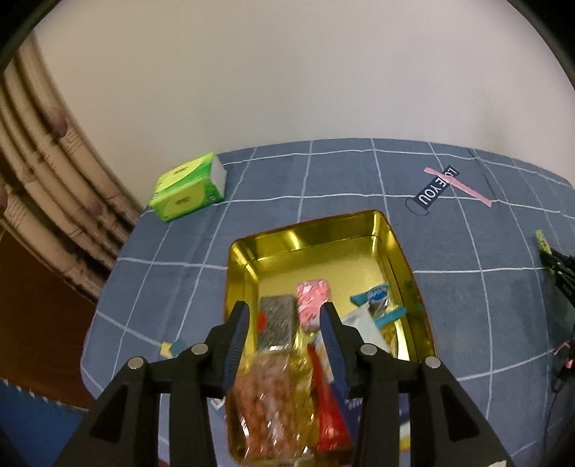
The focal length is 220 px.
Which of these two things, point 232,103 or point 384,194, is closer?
point 384,194

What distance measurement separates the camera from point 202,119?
16.66 inches

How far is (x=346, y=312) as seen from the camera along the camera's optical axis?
21.7 centimetres

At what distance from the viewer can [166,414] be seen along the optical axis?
7.20 inches

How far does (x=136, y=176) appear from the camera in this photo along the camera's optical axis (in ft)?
2.034

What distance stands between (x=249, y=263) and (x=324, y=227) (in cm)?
10.1

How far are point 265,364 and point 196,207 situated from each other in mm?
307

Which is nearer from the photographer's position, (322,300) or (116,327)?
(322,300)

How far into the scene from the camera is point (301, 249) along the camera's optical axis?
27.2 centimetres

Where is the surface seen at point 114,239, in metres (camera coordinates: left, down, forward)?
(0.666, -0.034, 0.680)

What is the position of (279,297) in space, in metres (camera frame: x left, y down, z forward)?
(0.004, 0.049, 0.217)

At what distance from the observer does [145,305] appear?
0.286 m

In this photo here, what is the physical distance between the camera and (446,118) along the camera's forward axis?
289mm

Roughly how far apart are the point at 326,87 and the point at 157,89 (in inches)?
15.25

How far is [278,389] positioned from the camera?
0.142m

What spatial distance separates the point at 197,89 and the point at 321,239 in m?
0.418

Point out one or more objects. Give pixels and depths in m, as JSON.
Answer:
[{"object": "gold-lined tin", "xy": [392, 252], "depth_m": 0.211}, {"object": "blue-ended wrapper", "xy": [377, 297], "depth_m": 0.191}, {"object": "pink-and-white sweet", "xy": [312, 298], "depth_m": 0.210}, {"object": "red packet", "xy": [329, 413], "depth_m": 0.139}, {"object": "silver-grey packet", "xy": [277, 322], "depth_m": 0.203}]

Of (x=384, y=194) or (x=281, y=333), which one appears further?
(x=384, y=194)
